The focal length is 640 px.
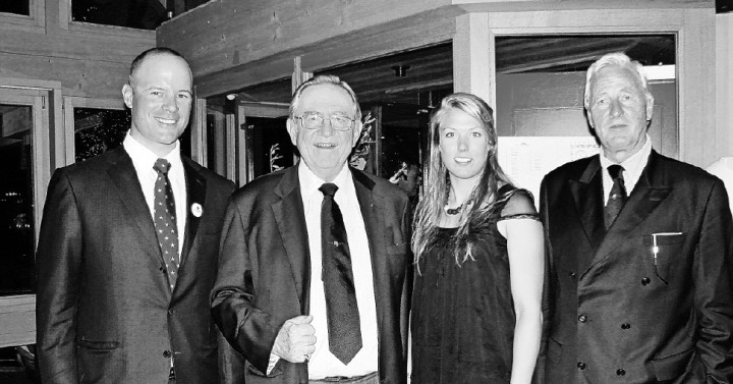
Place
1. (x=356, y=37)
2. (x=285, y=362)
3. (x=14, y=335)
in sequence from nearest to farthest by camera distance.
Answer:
(x=285, y=362) < (x=356, y=37) < (x=14, y=335)

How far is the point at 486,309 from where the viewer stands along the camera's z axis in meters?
2.20

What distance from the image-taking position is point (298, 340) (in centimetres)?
200

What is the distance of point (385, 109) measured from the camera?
447cm

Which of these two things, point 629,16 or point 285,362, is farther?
point 629,16

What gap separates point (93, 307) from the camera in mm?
2277

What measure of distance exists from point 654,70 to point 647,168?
4.20 feet

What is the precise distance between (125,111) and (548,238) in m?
4.58

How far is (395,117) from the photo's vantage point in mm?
4441

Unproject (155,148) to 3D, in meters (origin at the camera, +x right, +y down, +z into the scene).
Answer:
(-0.81, -0.17, 2.46)

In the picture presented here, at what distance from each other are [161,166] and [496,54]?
71.0 inches

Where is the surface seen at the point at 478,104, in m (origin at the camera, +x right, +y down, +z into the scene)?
(0.40, -0.31, 2.30)

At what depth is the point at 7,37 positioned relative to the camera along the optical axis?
5.18 meters

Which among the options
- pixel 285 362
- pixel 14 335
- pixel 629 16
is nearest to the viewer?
pixel 285 362

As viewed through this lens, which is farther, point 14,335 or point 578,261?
point 14,335

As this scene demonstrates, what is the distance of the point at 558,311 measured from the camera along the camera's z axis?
2.25m

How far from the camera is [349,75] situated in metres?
4.30

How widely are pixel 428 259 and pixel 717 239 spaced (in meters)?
0.96

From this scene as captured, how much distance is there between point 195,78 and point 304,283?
347 cm

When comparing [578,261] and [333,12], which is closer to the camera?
[578,261]

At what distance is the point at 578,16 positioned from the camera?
3150mm

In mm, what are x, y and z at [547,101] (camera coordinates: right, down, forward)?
(952, -478, 3375)

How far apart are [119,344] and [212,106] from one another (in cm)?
349
